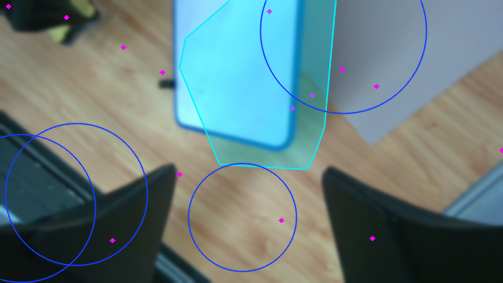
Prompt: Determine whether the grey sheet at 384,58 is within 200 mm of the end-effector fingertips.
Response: Nope

